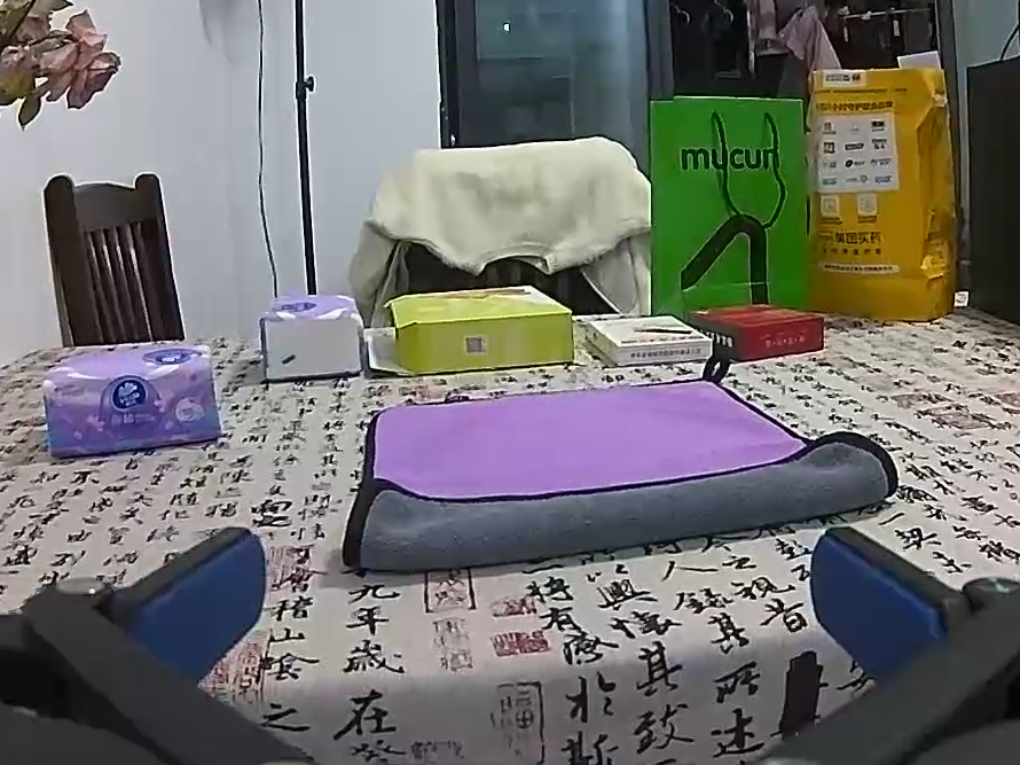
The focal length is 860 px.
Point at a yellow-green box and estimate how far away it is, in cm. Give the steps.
Location: (483, 329)
Opposite edges: (385, 336), (571, 325)
Size in pixels = √((571 - 385)² + (336 - 325)²) = 186 px
Physical size ≈ 18.2 cm
Depth = focal length · physical size / size in pixels = 860 · 18.2 / 186 = 84.2 cm
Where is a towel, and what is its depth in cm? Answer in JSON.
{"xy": [604, 465], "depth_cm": 53.7}
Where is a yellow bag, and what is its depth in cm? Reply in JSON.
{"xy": [885, 190], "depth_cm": 96.8}
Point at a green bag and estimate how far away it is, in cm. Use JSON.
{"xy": [729, 218], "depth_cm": 97.4}
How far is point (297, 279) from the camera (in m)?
2.128
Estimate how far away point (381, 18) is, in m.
2.244
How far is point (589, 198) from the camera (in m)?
1.810
